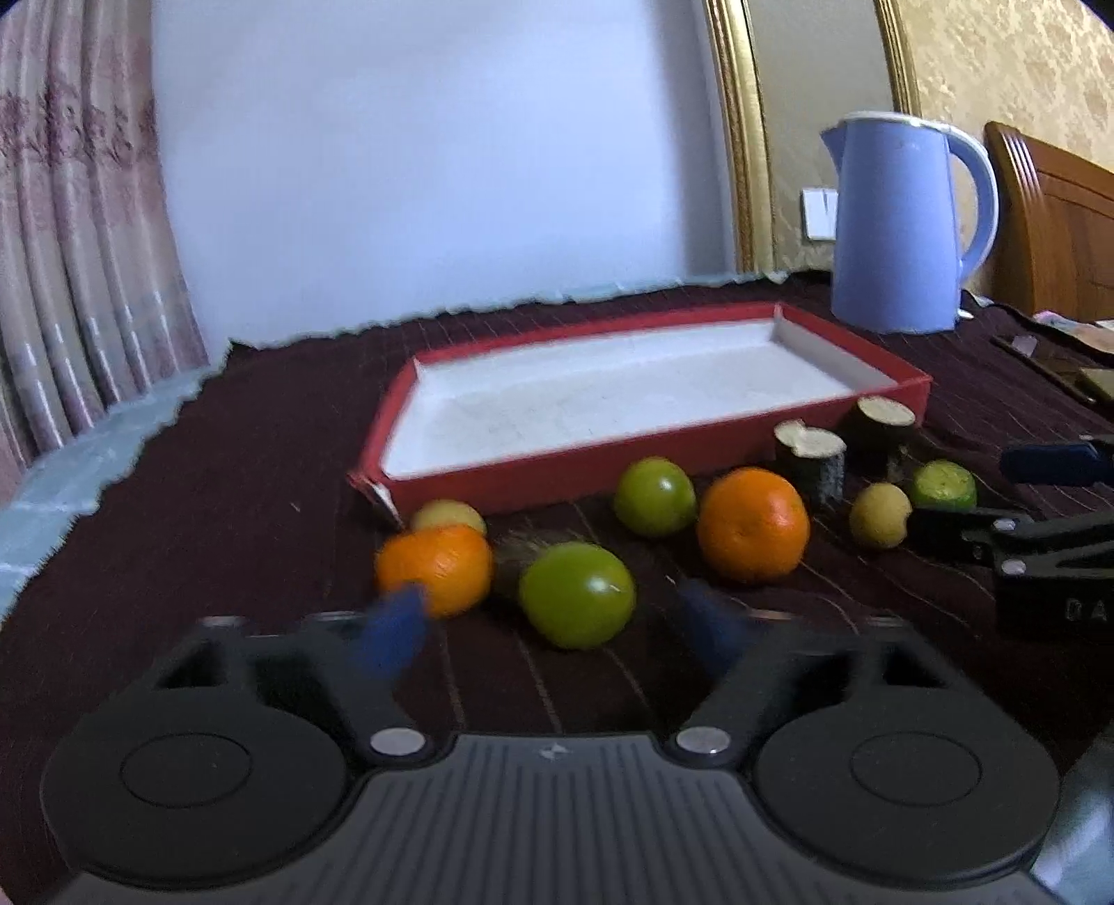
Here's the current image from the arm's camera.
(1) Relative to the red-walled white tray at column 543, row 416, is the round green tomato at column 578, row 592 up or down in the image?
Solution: down
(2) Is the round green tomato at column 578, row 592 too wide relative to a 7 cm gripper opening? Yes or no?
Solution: no
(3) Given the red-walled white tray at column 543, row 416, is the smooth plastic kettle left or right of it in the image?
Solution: right
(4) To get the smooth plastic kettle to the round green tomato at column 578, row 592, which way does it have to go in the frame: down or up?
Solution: down
